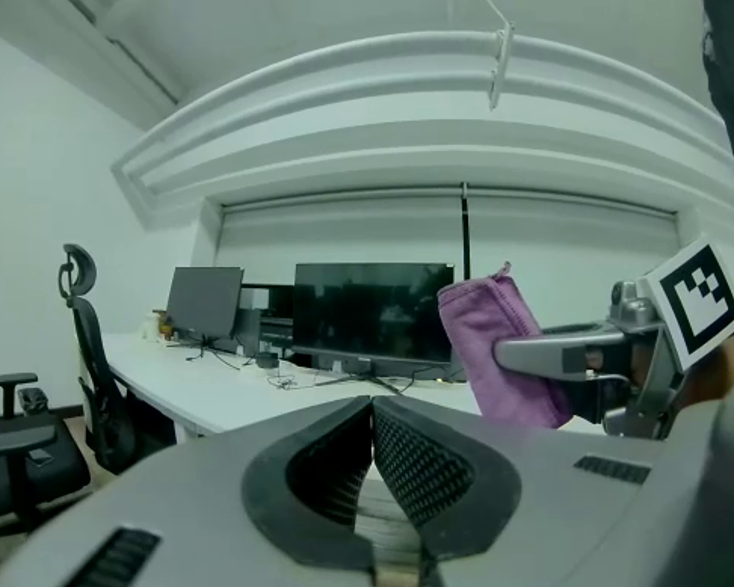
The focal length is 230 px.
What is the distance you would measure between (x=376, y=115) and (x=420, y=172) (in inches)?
15.12

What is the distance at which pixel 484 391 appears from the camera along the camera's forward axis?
0.587 ft

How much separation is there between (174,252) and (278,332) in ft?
3.64

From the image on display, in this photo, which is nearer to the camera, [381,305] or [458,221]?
[381,305]

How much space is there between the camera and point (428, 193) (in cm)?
122.1

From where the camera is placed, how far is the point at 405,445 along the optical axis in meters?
0.08

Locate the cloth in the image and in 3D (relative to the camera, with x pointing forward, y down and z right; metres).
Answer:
(494,352), at (0.178, 0.051, 0.109)

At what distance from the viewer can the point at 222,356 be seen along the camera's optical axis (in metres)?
1.01

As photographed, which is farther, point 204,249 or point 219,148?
point 204,249

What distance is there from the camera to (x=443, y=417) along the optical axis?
0.272 ft

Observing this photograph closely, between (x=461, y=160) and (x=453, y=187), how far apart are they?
18.7cm

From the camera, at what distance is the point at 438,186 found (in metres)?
1.20

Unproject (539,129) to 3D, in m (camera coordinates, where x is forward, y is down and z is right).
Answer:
(0.841, -0.842, 0.892)

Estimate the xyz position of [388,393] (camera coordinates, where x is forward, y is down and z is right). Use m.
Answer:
(0.754, 0.347, 0.075)

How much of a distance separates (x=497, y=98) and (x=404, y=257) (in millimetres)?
921

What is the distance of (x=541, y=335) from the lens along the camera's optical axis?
0.513ft

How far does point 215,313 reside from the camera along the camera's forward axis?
1.03m

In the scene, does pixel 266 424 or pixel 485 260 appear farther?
pixel 485 260
